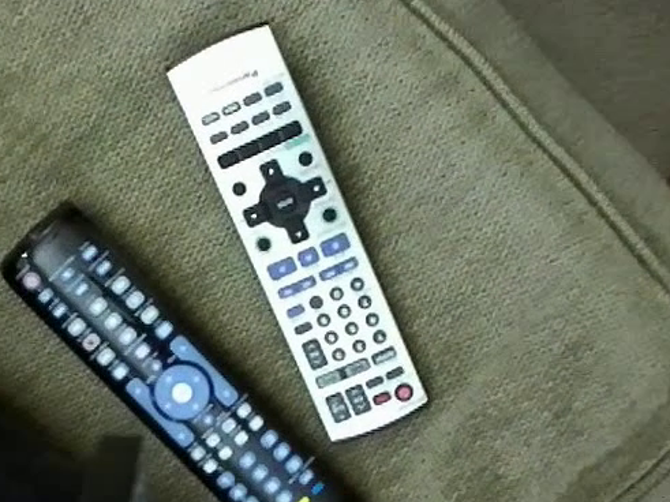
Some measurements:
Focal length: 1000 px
**Question:** I'm curious, is the silver remote at pixel column 232, row 83 wider than 3 cm?
**Answer:** Yep.

**Question:** For reaching the black remote at pixel column 75, row 281, does the silver remote at pixel column 232, row 83 go up or down in the picture?
**Answer:** down

**Question:** For a robot that picked up the black remote at pixel column 75, row 281, which way would it carry it to reach the silver remote at pixel column 232, row 83, left or right in the frame?
**Answer:** right

